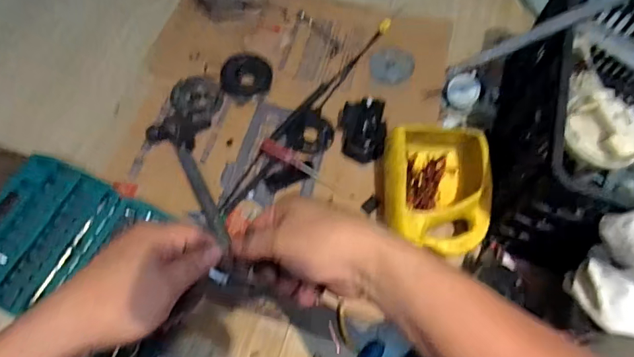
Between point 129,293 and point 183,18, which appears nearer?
point 129,293

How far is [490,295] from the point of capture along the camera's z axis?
0.266 meters

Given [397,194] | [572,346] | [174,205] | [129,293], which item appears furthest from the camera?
[174,205]

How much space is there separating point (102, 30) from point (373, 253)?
3.253ft

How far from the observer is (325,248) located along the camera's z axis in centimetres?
30.3

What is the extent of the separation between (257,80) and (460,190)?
1.567 ft

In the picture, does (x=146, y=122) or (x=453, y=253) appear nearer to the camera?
(x=453, y=253)

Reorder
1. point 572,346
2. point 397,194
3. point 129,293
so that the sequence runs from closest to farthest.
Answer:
point 572,346 < point 129,293 < point 397,194

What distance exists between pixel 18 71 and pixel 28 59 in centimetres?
3.6

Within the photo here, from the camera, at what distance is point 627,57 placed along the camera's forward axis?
0.667 metres

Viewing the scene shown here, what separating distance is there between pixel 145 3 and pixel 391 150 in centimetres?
75.1

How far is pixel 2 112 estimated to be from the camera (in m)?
0.951

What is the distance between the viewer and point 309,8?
3.543 ft

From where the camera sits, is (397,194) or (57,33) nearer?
(397,194)

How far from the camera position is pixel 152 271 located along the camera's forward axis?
0.290m

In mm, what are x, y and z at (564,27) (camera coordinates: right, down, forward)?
(390, -238, 700)

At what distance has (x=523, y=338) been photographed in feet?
0.830

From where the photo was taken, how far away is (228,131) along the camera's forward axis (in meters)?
0.901

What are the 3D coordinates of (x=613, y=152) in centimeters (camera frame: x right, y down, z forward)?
(41.5, -3.7, 62.3)

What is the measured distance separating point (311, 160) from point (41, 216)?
499mm

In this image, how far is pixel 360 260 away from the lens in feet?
0.969

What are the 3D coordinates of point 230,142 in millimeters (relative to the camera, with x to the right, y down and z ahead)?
(-173, -72, 892)

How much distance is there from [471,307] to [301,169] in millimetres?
609
